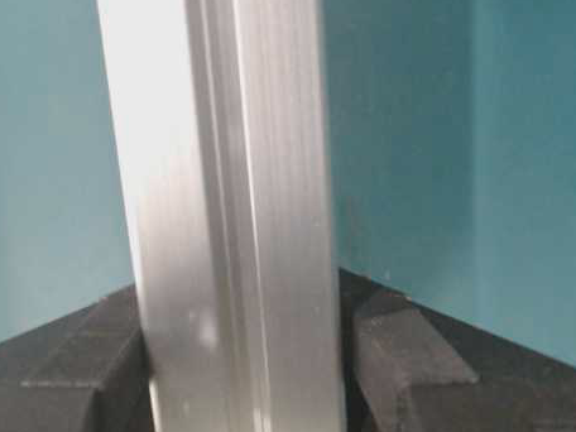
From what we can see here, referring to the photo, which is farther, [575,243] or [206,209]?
[575,243]

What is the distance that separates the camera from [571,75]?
0.860 feet

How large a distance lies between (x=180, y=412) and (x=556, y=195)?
191 mm

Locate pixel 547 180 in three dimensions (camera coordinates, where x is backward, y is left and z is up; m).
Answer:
(-0.272, -0.084, 0.012)

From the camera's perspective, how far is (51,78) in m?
0.26

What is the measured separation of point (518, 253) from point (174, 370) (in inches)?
7.41

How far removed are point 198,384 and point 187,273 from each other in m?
0.02

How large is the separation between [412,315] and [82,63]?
17.6 centimetres

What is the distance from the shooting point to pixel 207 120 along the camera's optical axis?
11.0cm

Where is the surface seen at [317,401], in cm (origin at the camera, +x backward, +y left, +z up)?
(-11.8, -0.4, -2.7)

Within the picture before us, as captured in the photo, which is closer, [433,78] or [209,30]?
[209,30]

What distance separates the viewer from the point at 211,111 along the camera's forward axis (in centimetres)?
11.0

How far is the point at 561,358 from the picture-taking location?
0.29m

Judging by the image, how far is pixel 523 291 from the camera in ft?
0.93

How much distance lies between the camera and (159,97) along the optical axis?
0.357ft

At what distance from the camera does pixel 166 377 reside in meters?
0.12

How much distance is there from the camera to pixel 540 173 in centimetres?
27.2

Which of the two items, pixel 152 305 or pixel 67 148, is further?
pixel 67 148

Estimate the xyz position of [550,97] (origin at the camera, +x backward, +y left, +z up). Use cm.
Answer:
(-26.4, -8.2, 3.7)
